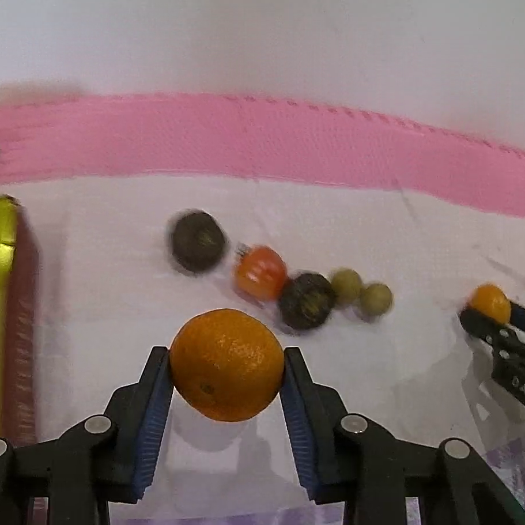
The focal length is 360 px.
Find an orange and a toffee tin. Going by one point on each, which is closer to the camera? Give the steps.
Orange: at (226, 365), depth ~ 10.3 cm
Toffee tin: at (22, 313), depth ~ 17.5 cm
Compare the depths: 10.3 < 17.5
Answer: orange
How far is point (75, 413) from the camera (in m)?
0.169
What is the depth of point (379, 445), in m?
0.068
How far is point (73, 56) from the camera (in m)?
0.318
